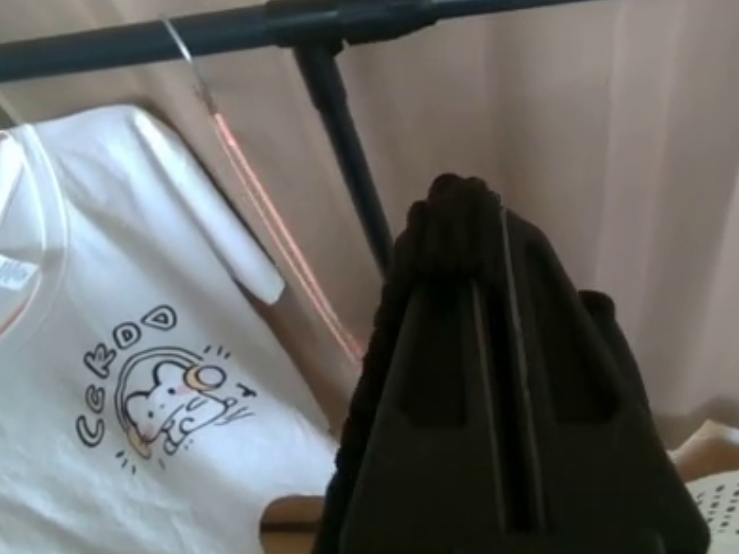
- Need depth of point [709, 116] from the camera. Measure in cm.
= 60.9
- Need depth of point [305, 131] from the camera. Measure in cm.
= 68.2
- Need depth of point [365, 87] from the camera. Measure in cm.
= 61.8
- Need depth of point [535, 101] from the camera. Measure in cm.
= 62.9
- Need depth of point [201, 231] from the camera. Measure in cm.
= 76.1
